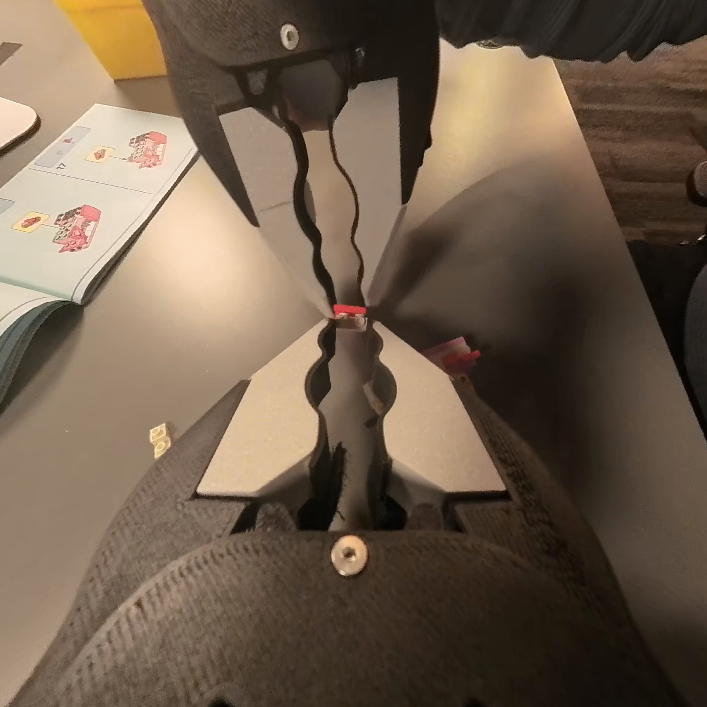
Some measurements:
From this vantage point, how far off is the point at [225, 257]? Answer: ~20.6 centimeters
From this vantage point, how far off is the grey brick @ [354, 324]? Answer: ~14.8 centimeters
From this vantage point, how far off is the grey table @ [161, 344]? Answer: ~17.8 centimeters
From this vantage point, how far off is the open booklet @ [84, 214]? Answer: ~21.9 centimeters
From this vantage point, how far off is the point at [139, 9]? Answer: ~25.2 centimeters
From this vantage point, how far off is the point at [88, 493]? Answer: ~14.5 centimeters
